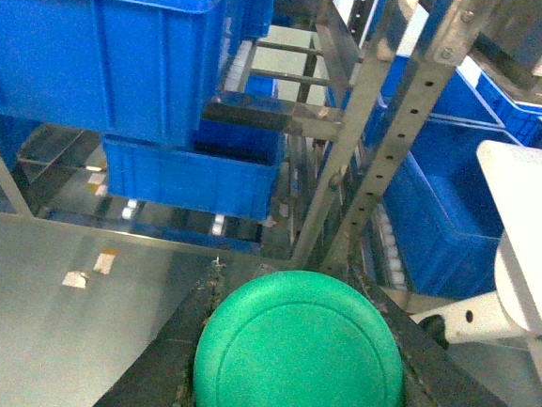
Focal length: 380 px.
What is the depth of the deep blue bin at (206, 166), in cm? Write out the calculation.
Physical size ≈ 40.7 cm
Endpoints: (104, 150), (277, 177)
Apparent size = √((277 - 104)² + (177 - 150)²) = 175 px
Depth = focal length × physical size / apparent size = 380 × 40.7 / 175 = 88.4 cm
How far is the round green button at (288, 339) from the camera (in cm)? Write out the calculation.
Physical size ≈ 3.5 cm
Endpoints: (200, 339), (393, 339)
Apparent size = 393 - 200 = 193 px
Depth = focal length × physical size / apparent size = 380 × 3.5 / 193 = 6.9 cm
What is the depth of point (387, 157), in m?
0.665
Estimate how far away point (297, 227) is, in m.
0.958
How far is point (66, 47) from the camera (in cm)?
38.0
